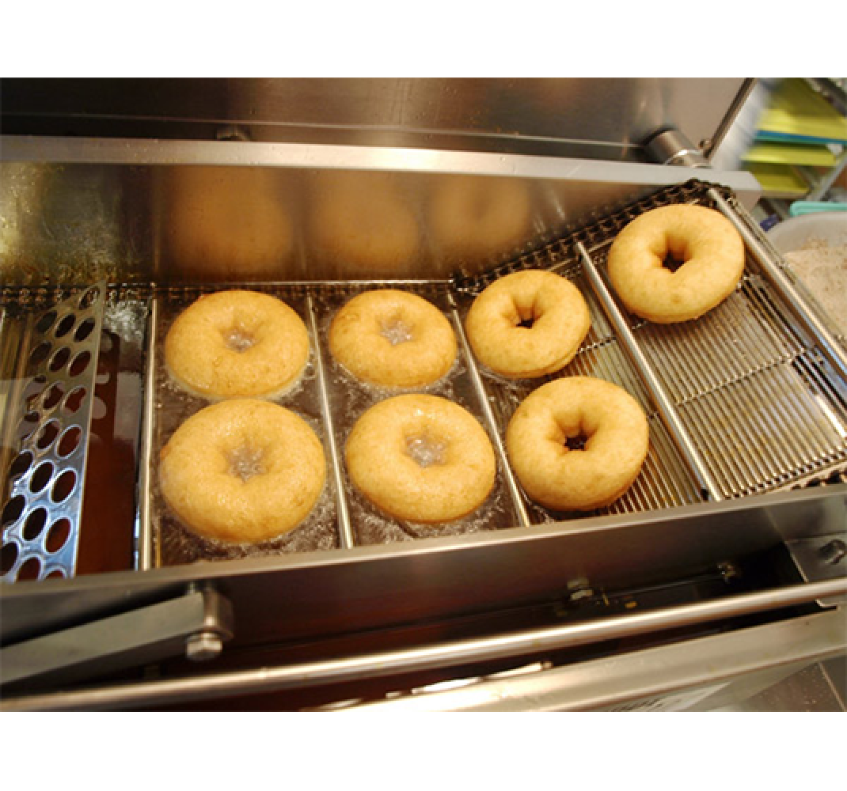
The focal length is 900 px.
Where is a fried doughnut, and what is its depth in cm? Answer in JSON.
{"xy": [243, 471], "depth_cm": 53.4}
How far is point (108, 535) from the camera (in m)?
0.50
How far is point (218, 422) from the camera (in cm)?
52.4
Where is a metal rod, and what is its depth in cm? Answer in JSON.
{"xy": [146, 448], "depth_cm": 52.4}
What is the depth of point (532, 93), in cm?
63.7
